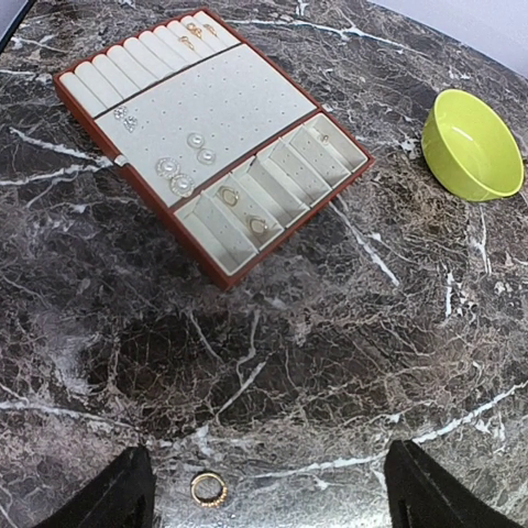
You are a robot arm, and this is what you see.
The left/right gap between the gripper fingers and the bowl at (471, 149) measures 20.9 cm to the right.
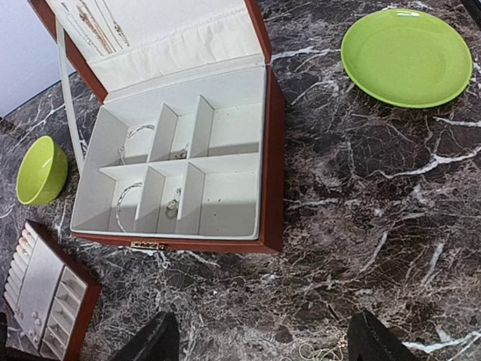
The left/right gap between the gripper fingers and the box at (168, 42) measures 10.2 cm to the left.
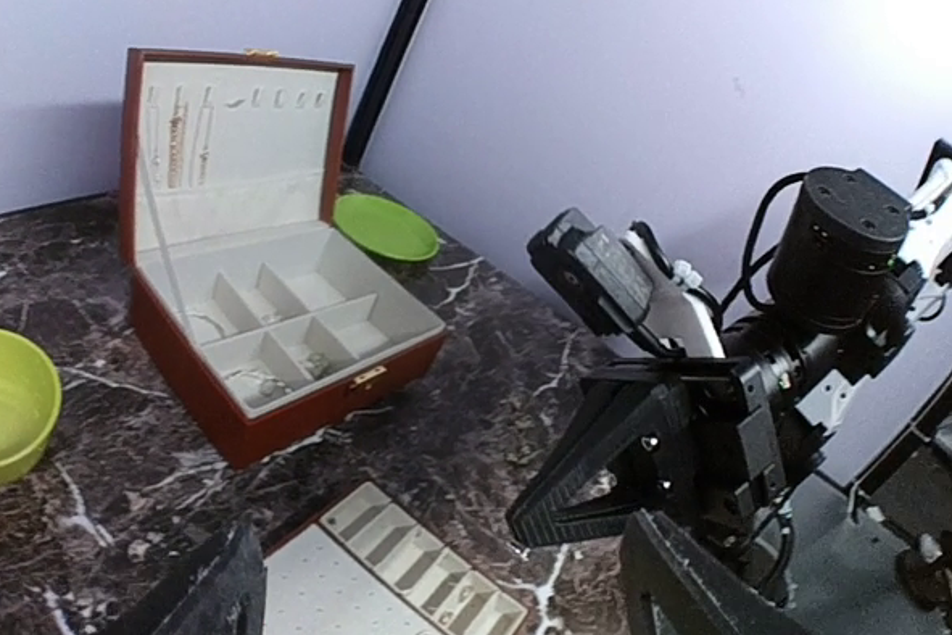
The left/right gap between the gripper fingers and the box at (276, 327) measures 13.6 cm to the left.
